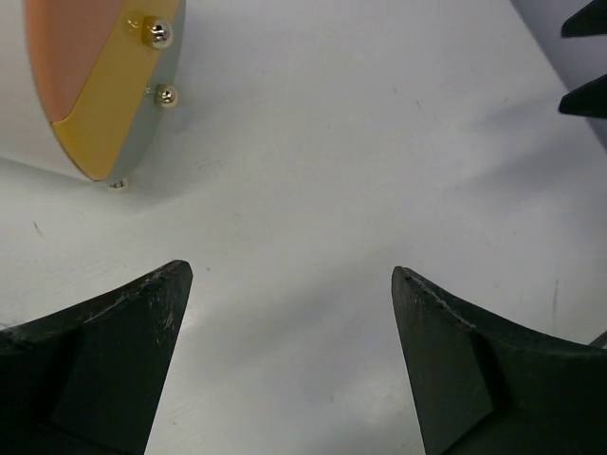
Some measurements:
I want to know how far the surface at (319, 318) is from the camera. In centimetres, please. 38.5
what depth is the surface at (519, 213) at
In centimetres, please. 48.3
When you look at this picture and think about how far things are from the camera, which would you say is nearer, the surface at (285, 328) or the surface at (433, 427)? surface at (433, 427)
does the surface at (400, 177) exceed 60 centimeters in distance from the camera No.
